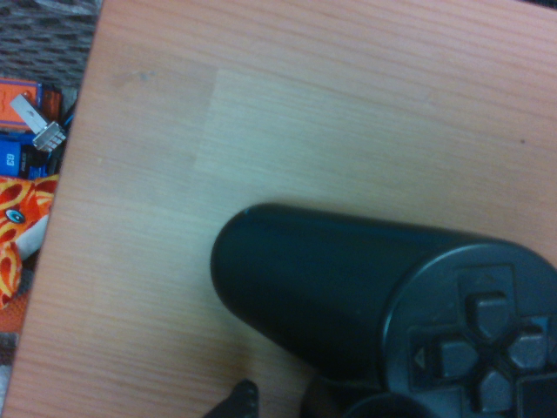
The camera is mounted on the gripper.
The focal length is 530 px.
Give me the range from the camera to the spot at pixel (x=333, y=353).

Depth: 0.115 meters.

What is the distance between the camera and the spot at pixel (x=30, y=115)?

0.556 meters.

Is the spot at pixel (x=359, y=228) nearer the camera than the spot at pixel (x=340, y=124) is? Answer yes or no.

yes

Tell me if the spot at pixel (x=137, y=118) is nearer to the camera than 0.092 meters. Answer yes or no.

no

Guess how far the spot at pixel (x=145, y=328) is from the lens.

Somewhere near 0.152 meters.

